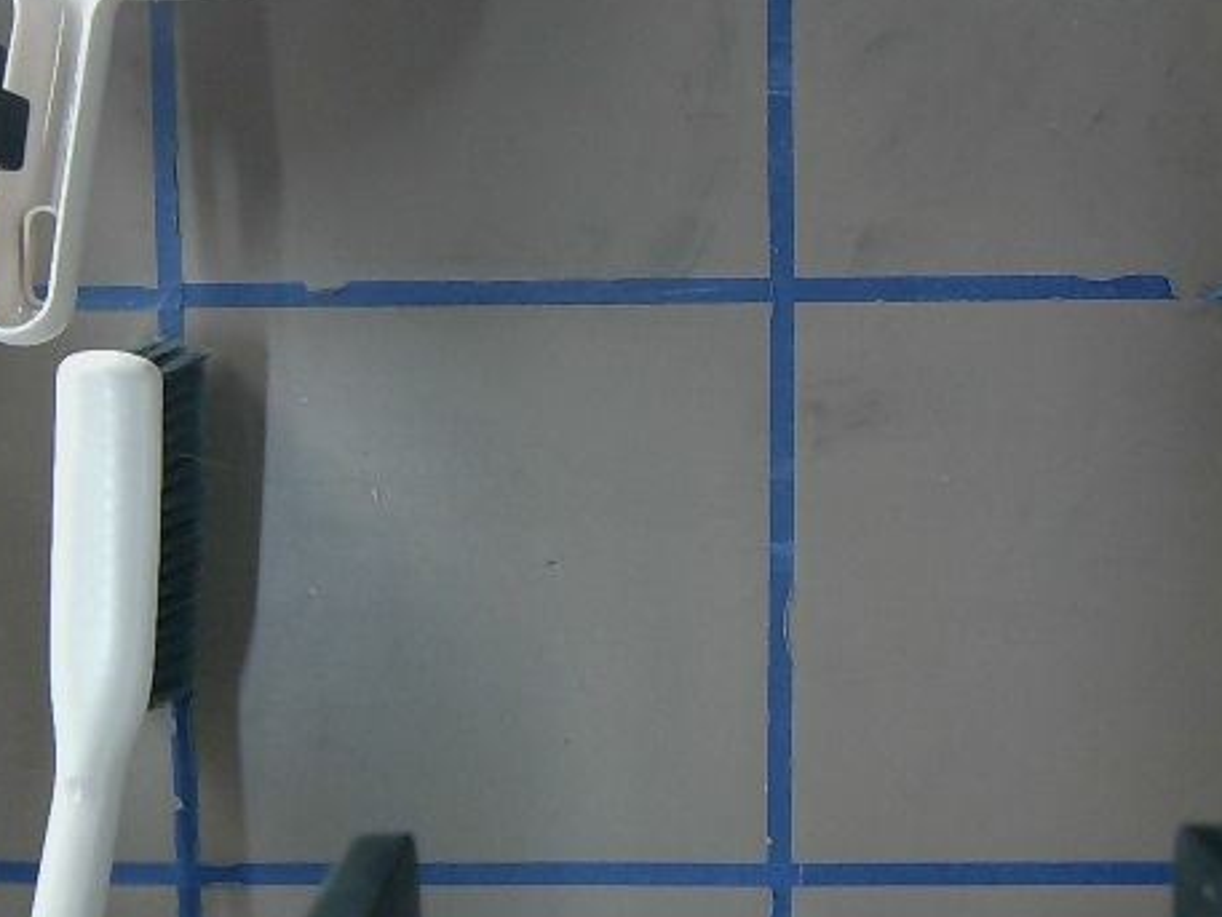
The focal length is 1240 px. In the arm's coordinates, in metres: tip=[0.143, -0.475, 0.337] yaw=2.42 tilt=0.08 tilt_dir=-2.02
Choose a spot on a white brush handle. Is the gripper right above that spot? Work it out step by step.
White brush handle: at (108, 388)
Where the gripper would land: (751, 543)
Gap right in the picture ≈ -0.230 m
Gap up in the picture ≈ 0.066 m
Picture right, in the arm's axes = (cos(yaw), sin(yaw)) = (cos(2.42), sin(2.42)) = (-0.751, 0.661)
Picture up, in the arm's axes = (-sin(yaw), cos(yaw)) = (-0.661, -0.751)
Move = gap right · picture right + gap up · picture up = -0.230 · (-0.751, 0.661) + 0.066 · (-0.661, -0.751) = (0.129, -0.202) m
Goal = tip + move = (0.143, -0.475) + (0.129, -0.202) = (0.272, -0.677) m
Length of the move = √(0.129² + (-0.202)²) = 0.240 m
Lined up (within 0.02 m)? 0.240 ≥ 0.02, so no
